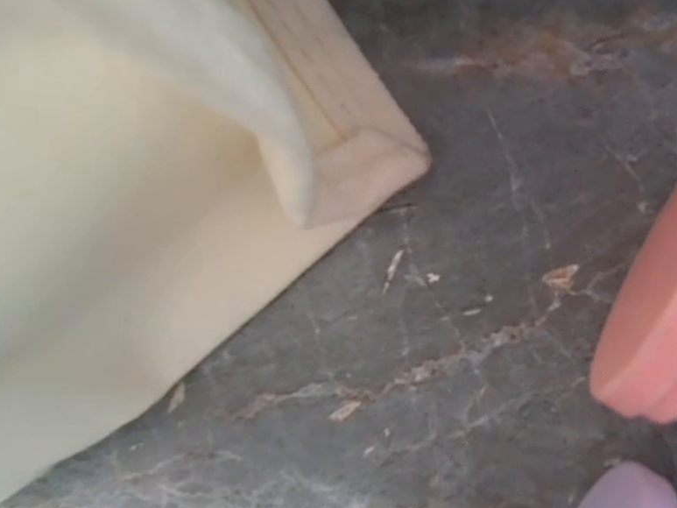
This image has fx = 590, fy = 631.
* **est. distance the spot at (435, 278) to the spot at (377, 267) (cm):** 1.0
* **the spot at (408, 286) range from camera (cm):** 9.5
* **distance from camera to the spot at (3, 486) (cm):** 9.7
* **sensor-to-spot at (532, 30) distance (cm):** 9.5
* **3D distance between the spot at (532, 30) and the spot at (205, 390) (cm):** 7.5
